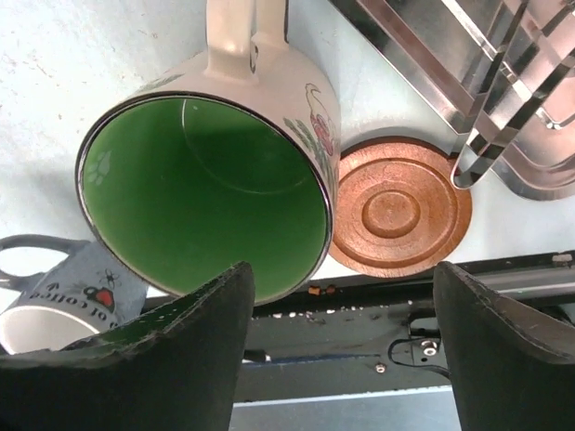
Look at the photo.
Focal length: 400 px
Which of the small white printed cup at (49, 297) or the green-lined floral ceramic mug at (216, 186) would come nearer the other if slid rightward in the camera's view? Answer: the small white printed cup
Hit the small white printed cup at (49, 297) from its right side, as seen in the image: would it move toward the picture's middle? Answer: no
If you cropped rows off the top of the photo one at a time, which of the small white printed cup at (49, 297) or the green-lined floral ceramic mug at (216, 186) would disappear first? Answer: the green-lined floral ceramic mug
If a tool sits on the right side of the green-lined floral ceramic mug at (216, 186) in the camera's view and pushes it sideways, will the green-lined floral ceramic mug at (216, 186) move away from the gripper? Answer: yes
